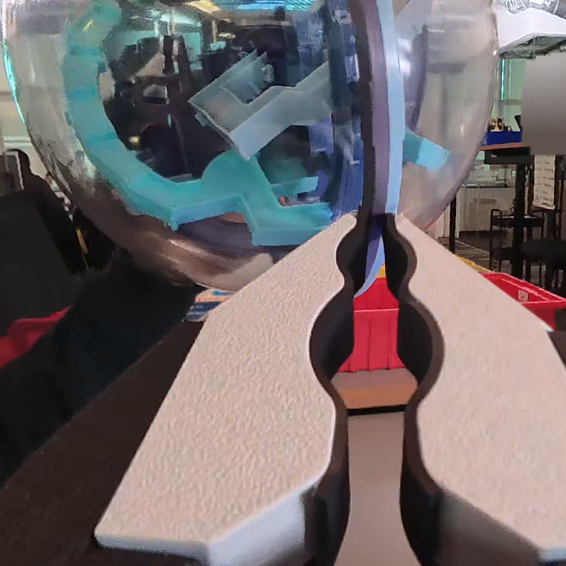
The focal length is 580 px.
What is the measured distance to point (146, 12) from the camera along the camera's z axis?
154 millimetres

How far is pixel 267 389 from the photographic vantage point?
8.5 cm

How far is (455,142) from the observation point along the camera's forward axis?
0.16 meters

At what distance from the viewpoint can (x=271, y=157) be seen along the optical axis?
0.505ft

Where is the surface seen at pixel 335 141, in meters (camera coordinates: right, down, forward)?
(0.015, -0.036, 0.146)

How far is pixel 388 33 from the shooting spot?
0.12 meters

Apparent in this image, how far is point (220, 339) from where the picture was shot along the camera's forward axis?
9.6cm

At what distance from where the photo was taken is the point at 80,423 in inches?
3.33

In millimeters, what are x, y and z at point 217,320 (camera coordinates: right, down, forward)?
(-9, 6, 100)

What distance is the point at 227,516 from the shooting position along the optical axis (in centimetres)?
6.9

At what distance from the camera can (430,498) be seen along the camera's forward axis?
0.227 feet
